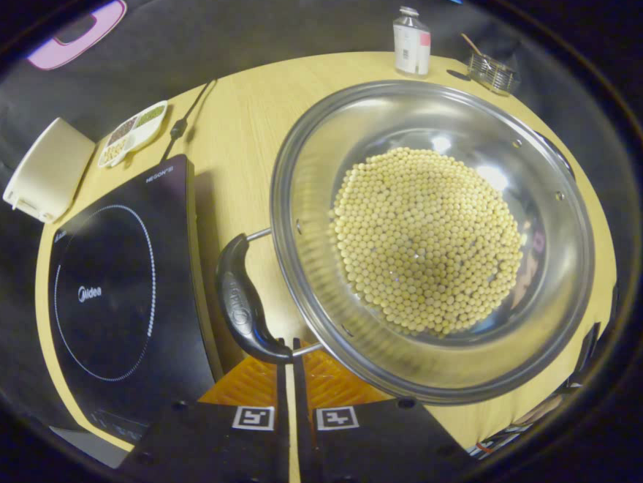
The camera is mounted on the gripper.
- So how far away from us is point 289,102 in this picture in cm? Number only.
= 27.5
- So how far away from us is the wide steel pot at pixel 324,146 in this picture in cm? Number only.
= 17.4
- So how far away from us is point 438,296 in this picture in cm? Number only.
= 16.2
